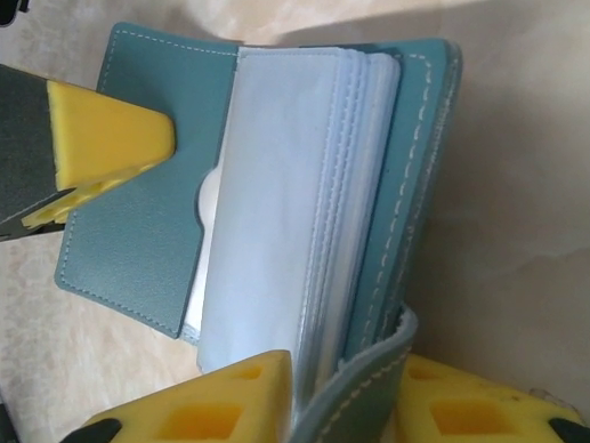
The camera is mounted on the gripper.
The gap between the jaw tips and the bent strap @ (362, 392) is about 1.1 inches.
